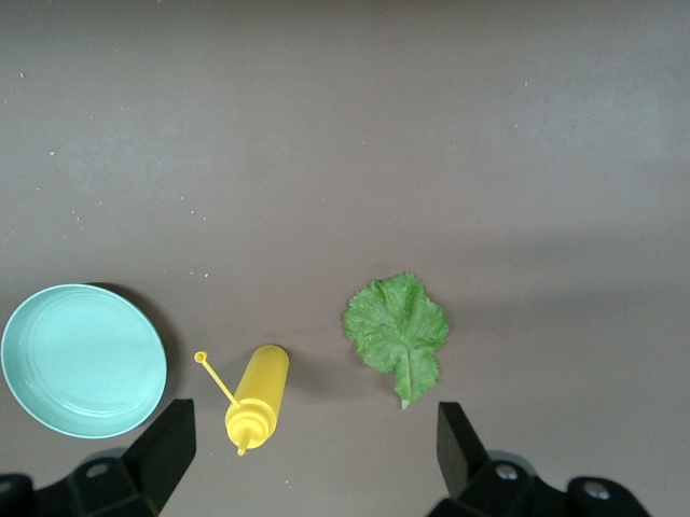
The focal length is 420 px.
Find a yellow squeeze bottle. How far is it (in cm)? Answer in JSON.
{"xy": [254, 404], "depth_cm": 38.4}
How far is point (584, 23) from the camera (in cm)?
45.0
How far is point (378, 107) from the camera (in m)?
0.467
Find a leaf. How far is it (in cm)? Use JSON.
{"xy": [396, 327], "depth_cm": 50.0}
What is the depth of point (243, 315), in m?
0.512
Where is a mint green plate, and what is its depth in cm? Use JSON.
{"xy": [82, 354], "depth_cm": 51.8}
